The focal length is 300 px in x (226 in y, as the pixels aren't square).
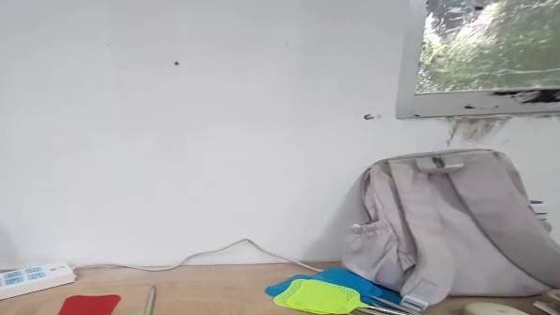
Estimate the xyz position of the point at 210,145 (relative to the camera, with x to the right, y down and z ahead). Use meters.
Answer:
(-0.149, -0.037, 0.674)

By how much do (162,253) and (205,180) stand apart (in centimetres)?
25.0

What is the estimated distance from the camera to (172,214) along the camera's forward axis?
25.04 inches

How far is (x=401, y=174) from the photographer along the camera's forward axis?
2.523 ft

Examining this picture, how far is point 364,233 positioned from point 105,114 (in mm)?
610

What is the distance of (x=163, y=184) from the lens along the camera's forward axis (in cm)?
63.0

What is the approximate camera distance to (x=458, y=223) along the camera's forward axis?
714mm

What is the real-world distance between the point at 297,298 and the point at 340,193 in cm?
34.4

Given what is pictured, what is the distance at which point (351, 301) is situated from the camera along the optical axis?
530mm

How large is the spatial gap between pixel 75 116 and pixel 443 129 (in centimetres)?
80.4

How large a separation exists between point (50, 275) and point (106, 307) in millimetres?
187

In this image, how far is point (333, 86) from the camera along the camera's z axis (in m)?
0.779

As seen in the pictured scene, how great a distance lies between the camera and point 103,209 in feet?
1.937

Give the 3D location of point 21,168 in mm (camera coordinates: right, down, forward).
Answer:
(-547, 11, 525)

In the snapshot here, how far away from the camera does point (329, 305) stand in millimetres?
515

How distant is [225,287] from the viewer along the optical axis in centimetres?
55.5

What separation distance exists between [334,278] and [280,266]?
0.386 ft

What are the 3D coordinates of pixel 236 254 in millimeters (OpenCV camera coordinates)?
(-92, 303, 695)
